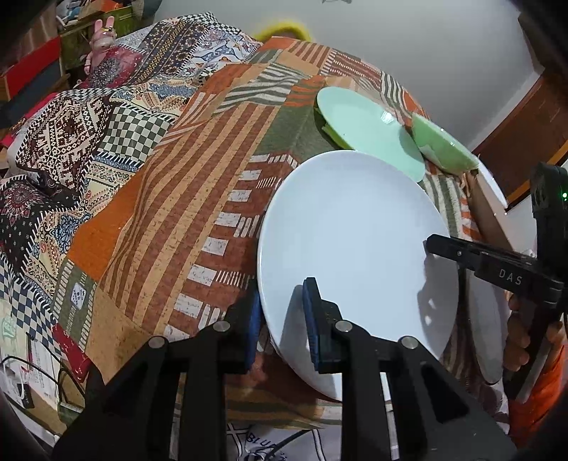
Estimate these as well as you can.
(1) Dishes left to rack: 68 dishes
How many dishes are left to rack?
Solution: 68 dishes
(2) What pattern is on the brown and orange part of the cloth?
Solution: Mostly stripes, in patchwork sections
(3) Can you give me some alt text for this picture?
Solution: A black gripper reaches toward a large white plate standing on a colorful patterned cloth, with green dishes behind it.
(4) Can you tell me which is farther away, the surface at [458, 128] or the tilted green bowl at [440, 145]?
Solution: surface at [458, 128]
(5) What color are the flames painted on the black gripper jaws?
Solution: There are no flames; the jaws are plain black.
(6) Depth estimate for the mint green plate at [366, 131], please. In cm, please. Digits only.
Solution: 26.7
